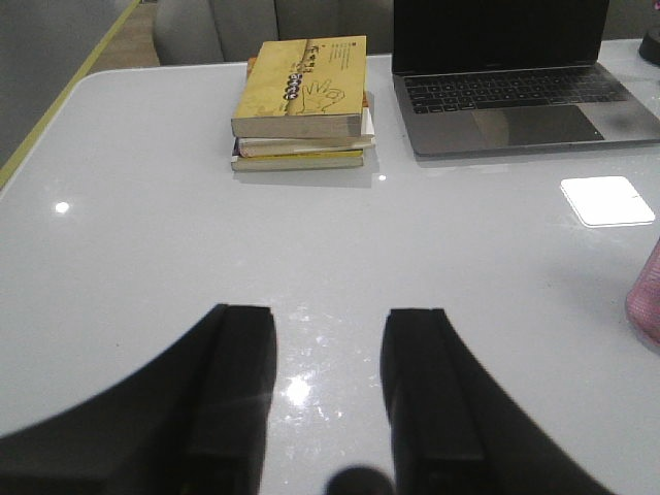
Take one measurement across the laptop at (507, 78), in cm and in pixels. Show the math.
Actual span ≈ 30.3 cm
Opposite edges: (393, 78), (615, 78)
Apparent span = 615 - 393 = 222 px
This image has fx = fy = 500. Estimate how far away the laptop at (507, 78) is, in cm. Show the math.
Depth = focal length × actual span / apparent span = 500 × 30.3 / 222 = 68.2 cm
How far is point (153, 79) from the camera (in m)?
0.777
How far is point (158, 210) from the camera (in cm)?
54.3
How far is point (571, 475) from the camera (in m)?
0.067
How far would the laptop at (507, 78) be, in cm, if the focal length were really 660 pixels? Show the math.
Depth = focal length × actual span / apparent span = 660 × 30.3 / 222 = 90.1 cm
